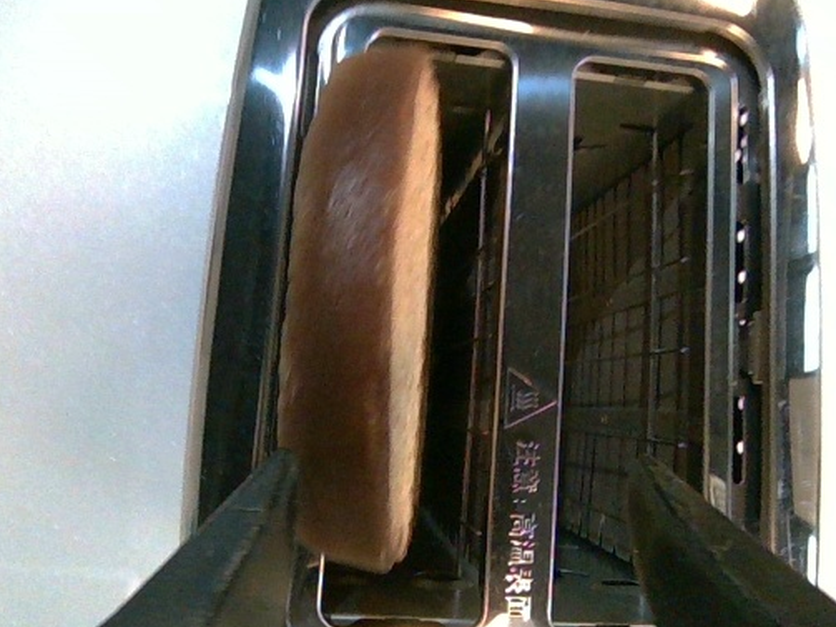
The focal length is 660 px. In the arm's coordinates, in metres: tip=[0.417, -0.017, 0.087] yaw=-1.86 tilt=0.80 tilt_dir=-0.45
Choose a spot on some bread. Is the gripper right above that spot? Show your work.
Bread: at (359, 311)
Spot straight below the gripper: (433, 480)
Error right in the image ≈ -0.016 m
Error up in the image ≈ 0.028 m
Image right, in the arm's axes = (cos(yaw), sin(yaw)) = (cos(-1.86), sin(-1.86)) = (-0.285, -0.958)
Image up, in the arm's axes = (-sin(yaw), cos(yaw)) = (0.958, -0.285)
Move = error right * image right + error up * image up = -0.016 * (-0.285, -0.958) + 0.028 * (0.958, -0.285) = (0.031, 0.007) m
Goal = tip + move = (0.417, -0.017) + (0.031, 0.007) = (0.448, -0.010) m
Distance to move = sqrt(0.031^2 + 0.007^2) = 0.032 m
Lined up (within 0.02 m)? 0.032 >= 0.02, so no
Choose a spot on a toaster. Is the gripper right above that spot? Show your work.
Toaster: at (537, 419)
Spot straight below the gripper: (433, 480)
Error right in the image ≈ 0.031 m
Error up in the image ≈ 0.015 m
Image right, in the arm's axes = (cos(yaw), sin(yaw)) = (cos(-1.86), sin(-1.86)) = (-0.285, -0.958)
Image up, in the arm's axes = (-sin(yaw), cos(yaw)) = (0.958, -0.285)
Move = error right * image right + error up * image up = 0.031 * (-0.285, -0.958) + 0.015 * (0.958, -0.285) = (0.006, -0.034) m
Goal = tip + move = (0.417, -0.017) + (0.006, -0.034) = (0.423, -0.051) m
Distance to move = sqrt(0.006^2 + (-0.034)^2) = 0.035 m
Lined up (within 0.02 m)? 0.035 >= 0.02, so no
